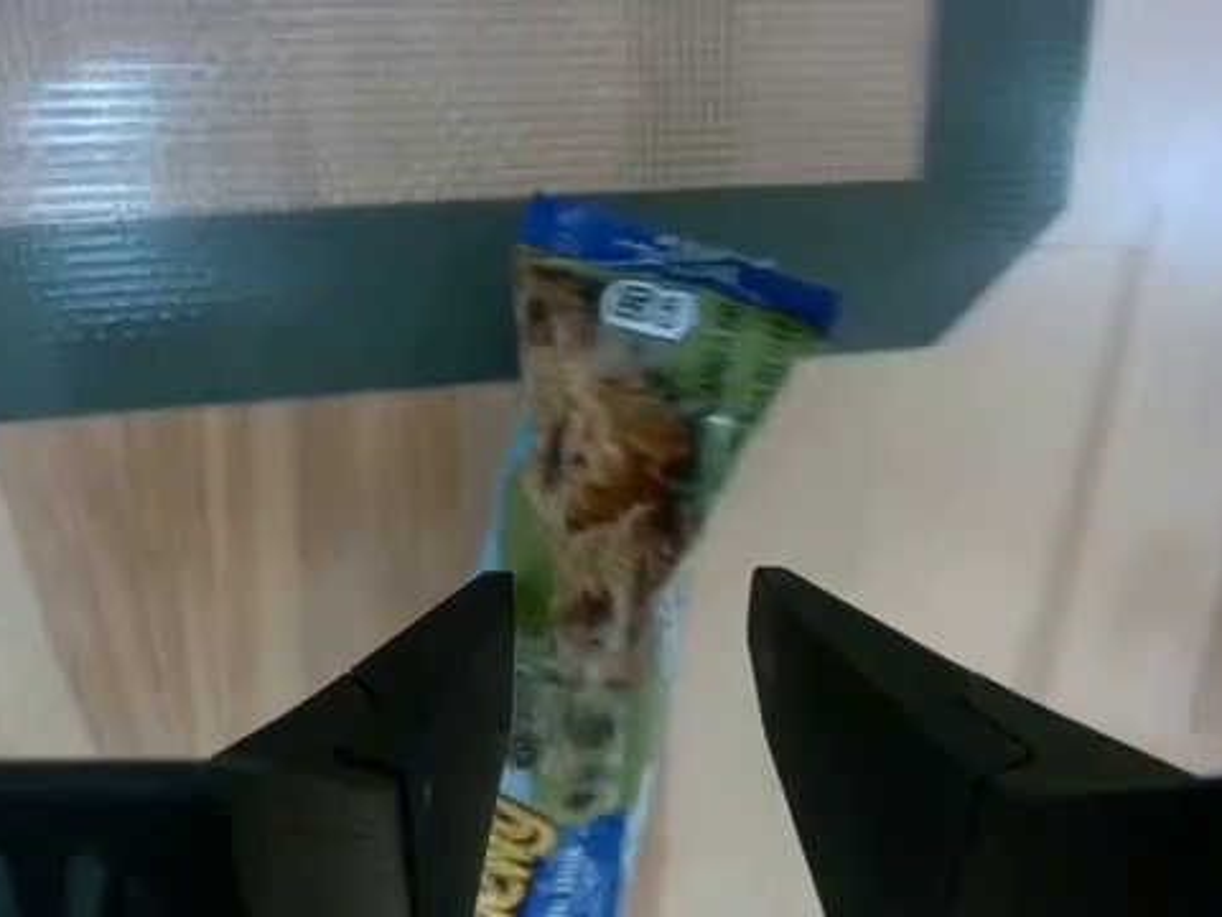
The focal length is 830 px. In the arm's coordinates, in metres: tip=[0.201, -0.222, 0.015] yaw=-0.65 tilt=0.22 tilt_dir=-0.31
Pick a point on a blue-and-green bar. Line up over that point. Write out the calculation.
Blue-and-green bar: at (622, 485)
Going straight down, the gripper lands at: (633, 598)
Offset right in the image ≈ -0.001 m
Offset up in the image ≈ 0.017 m
Image right, in the arm's axes = (cos(yaw), sin(yaw)) = (cos(-0.65), sin(-0.65)) = (0.796, -0.605)
Image up, in the arm's axes = (-sin(yaw), cos(yaw)) = (0.605, 0.796)
Move = offset right × image right + offset up × image up = -0.001 × (0.796, -0.605) + 0.017 × (0.605, 0.796) = (0.009, 0.014) m
Target = tip + move = (0.201, -0.222) + (0.009, 0.014) = (0.210, -0.208) m
Length of the move = √(0.009² + 0.014²) = 0.017 m
Lined up already (within 0.02 m)? 0.017 < 0.02, so yes
